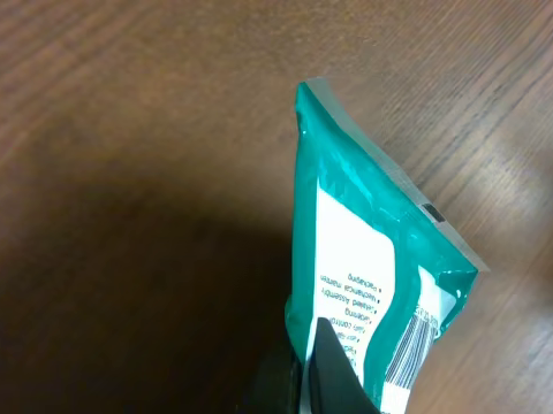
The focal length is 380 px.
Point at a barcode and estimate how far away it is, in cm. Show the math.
Pixel: (416, 343)
Opposite edges: (396, 384), (428, 315)
Size in pixels = √((428 − 396)² + (384 − 315)²) = 76 px
Physical size ≈ 2.8 cm
Depth = focal length × physical size ÷ size in pixels = 380 × 2.8 ÷ 76 = 14.0 cm
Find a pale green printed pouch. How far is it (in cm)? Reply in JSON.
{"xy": [388, 266], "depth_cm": 12.1}
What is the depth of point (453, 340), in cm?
20.8
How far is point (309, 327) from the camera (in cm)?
8.1
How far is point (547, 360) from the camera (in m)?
0.227
